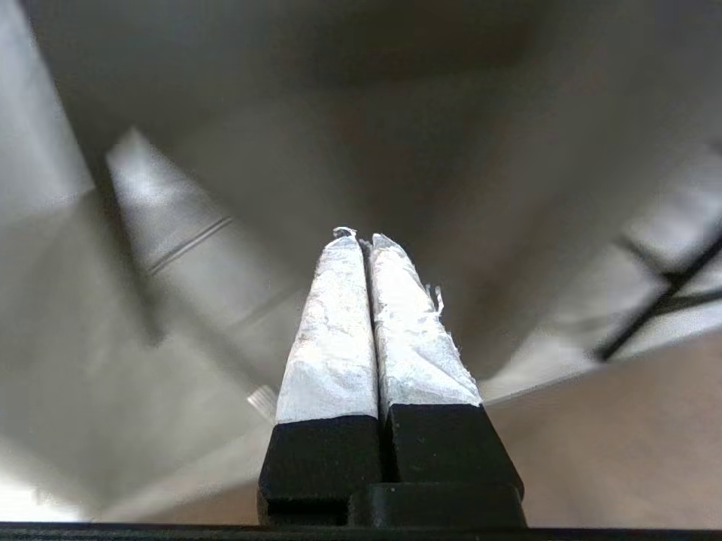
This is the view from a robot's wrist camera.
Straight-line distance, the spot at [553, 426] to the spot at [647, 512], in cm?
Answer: 17.1 cm.
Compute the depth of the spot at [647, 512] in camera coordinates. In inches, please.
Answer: 30.3 in.
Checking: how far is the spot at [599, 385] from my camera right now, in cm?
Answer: 88.3 cm.
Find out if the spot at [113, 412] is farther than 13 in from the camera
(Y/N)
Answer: Y.
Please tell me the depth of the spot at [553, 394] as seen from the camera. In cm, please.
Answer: 85.9 cm.
